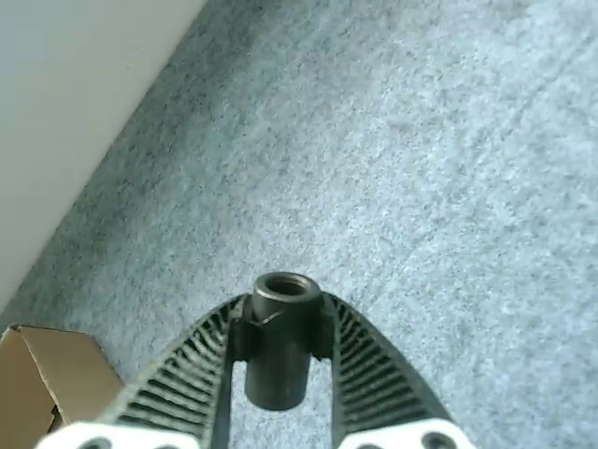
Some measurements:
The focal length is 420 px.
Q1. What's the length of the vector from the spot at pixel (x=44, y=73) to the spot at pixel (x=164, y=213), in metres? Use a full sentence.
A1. The vector from the spot at pixel (x=44, y=73) to the spot at pixel (x=164, y=213) has a length of 0.156 metres.

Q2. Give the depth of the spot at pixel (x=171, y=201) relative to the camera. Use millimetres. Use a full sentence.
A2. From the viewpoint of this photo, the spot at pixel (x=171, y=201) is 311 millimetres away.

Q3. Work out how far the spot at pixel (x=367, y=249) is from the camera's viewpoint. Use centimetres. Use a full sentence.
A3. The camera sees the spot at pixel (x=367, y=249) at a depth of 20.7 centimetres.

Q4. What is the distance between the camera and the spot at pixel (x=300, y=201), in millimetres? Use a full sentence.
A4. In camera coordinates, the spot at pixel (x=300, y=201) has a depth of 241 millimetres.

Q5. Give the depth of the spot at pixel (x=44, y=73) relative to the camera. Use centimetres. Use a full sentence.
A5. The estimated depth of the spot at pixel (x=44, y=73) from the camera is 33.6 centimetres.

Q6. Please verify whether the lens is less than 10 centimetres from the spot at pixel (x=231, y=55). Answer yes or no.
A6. No.

